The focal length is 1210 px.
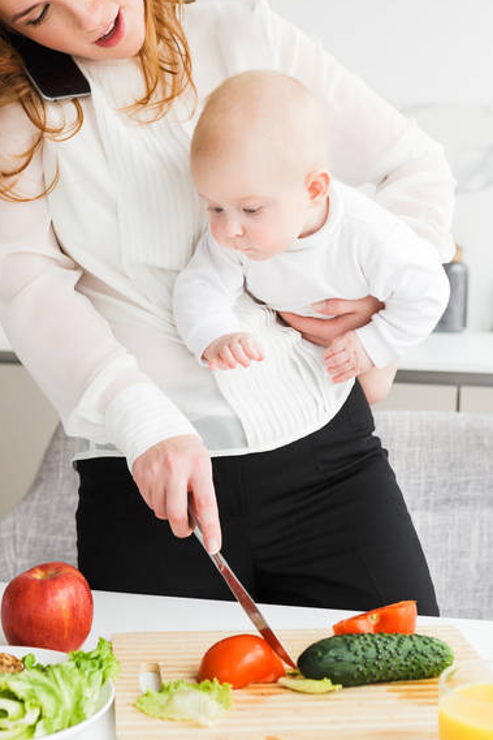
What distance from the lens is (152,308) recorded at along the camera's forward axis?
154 cm

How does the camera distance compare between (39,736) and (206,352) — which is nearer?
(39,736)

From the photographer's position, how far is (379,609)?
1.37 m

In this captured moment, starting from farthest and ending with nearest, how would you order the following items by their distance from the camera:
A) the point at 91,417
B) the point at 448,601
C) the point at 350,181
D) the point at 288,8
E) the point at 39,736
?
1. the point at 288,8
2. the point at 448,601
3. the point at 350,181
4. the point at 91,417
5. the point at 39,736

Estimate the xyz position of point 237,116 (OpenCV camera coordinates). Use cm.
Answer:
(-1, -29, 139)

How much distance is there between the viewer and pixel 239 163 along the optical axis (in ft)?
4.54

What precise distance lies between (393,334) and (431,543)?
2.09 ft

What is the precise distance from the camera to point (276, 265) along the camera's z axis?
4.97ft

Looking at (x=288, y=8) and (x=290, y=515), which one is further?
(x=288, y=8)

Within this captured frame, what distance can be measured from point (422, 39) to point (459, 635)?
7.64ft

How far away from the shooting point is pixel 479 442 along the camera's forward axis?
209cm

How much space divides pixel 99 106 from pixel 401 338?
48 centimetres

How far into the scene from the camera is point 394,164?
64.8 inches

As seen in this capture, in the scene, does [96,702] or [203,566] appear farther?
[203,566]

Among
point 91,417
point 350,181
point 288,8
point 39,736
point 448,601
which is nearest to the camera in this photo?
point 39,736

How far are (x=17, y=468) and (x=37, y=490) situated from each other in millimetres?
965

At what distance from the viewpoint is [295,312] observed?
62.0 inches

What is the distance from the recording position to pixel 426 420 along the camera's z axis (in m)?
2.13

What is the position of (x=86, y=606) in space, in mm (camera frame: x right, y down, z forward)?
(-163, 240, 1236)

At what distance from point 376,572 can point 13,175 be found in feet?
2.18

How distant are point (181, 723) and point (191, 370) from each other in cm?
53

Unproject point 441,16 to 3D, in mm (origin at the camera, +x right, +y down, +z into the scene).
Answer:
(529, -957, 3259)

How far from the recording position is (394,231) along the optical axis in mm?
1540
